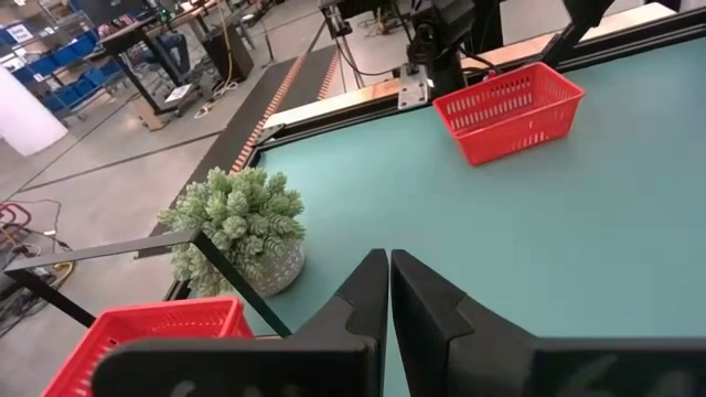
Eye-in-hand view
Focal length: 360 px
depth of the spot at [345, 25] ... 38.1 in
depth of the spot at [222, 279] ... 13.6 in
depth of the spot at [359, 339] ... 2.2 in
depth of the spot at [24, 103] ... 155.3 in
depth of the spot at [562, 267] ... 12.5 in
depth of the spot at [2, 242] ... 104.7 in
